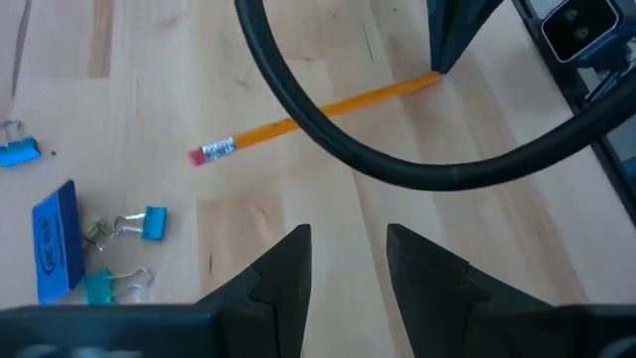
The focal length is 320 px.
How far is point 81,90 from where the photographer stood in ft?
0.579

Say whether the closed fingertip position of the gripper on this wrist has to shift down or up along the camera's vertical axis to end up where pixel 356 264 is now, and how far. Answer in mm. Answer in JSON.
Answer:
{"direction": "down", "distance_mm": 24}

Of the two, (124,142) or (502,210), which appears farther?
(502,210)

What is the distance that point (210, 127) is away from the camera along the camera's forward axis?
0.184 metres

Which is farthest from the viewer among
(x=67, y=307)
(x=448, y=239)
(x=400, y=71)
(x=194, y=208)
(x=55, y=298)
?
(x=400, y=71)

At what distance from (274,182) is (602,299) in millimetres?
206

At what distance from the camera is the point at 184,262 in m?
0.154

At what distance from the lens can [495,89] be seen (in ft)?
0.792

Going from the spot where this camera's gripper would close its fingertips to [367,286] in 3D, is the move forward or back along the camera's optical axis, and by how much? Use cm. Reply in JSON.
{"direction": "forward", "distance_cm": 5.7}

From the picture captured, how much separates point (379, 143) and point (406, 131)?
2.3 cm

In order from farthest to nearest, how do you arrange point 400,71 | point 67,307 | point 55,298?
point 400,71
point 55,298
point 67,307

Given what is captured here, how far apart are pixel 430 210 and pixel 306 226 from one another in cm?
11.1

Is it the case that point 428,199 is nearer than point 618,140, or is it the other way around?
point 428,199

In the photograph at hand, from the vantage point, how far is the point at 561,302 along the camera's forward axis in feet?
0.603

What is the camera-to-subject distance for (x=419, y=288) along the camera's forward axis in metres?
0.079

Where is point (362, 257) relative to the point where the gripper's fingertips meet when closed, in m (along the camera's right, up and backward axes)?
(0.012, -0.021, -0.062)

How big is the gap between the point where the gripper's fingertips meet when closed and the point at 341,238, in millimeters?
65

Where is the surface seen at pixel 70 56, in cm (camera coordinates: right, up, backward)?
(-14.5, 7.3, -18.3)

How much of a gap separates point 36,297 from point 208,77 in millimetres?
139

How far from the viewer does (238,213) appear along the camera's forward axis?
0.168 meters

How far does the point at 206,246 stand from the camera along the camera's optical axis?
158mm

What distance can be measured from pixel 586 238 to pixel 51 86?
0.332 meters

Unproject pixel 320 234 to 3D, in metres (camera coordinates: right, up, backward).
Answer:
(0.000, -0.028, -0.172)

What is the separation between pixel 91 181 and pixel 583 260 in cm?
28.5

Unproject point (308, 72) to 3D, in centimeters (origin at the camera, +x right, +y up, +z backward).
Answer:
(-0.8, 7.3, -21.3)

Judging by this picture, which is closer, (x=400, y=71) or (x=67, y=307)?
(x=67, y=307)

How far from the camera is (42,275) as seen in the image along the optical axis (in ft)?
0.438
